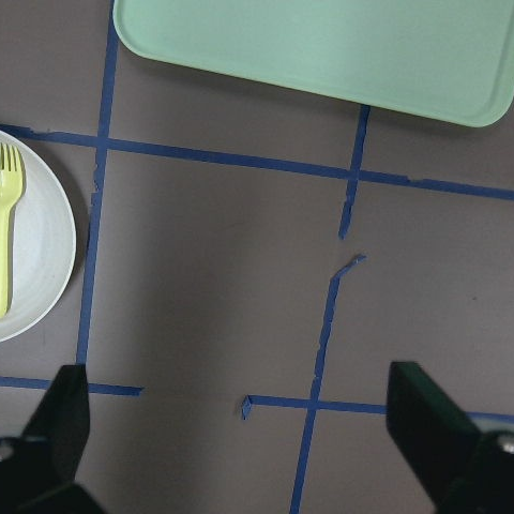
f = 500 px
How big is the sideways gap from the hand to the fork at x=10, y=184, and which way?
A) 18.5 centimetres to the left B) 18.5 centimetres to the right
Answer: A
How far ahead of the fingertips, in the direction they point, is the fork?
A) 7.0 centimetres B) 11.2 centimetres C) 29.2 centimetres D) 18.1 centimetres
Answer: C
